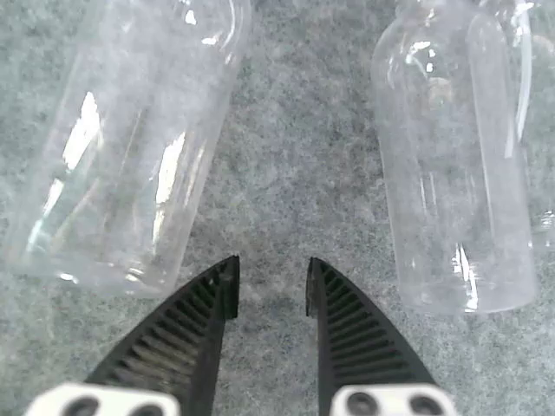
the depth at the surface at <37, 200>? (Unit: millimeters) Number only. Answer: 122
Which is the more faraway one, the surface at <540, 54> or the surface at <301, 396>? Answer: surface at <540, 54>
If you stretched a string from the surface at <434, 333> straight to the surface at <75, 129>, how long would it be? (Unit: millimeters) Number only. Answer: 146
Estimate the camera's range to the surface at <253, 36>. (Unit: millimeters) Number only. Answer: 138
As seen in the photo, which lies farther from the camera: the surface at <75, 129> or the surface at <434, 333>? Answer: surface at <434, 333>
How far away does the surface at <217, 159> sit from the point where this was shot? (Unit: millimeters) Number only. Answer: 134
